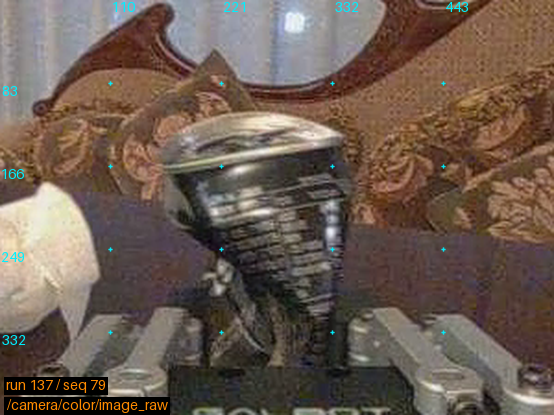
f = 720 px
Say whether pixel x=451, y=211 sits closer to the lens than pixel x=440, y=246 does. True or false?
False

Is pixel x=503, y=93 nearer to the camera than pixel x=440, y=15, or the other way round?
Pixel x=503, y=93

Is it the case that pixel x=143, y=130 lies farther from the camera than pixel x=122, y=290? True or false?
True

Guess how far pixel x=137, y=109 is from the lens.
~1.51 m

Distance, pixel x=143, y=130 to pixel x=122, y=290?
~1.15 m

